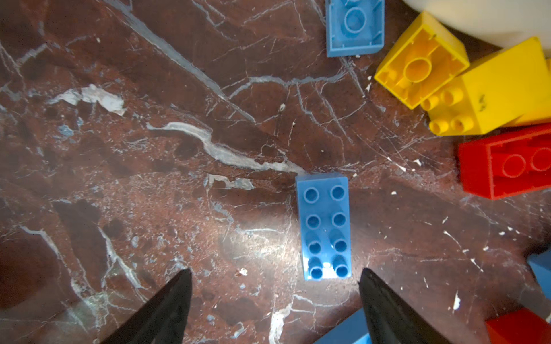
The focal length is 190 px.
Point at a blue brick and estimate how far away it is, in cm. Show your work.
Position in the image: (354, 18)
Opposite edges: (326, 28), (384, 28)
Apparent size = 384 − 326 = 58 px
Actual size ≈ 3.4 cm
Depth = focal length × actual size / apparent size = 190 × 3.4 / 58 = 11.1 cm
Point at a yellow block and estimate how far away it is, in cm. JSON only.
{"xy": [425, 59], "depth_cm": 10.4}
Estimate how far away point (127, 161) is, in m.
0.14
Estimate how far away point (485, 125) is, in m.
0.10
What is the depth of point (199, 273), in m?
0.15
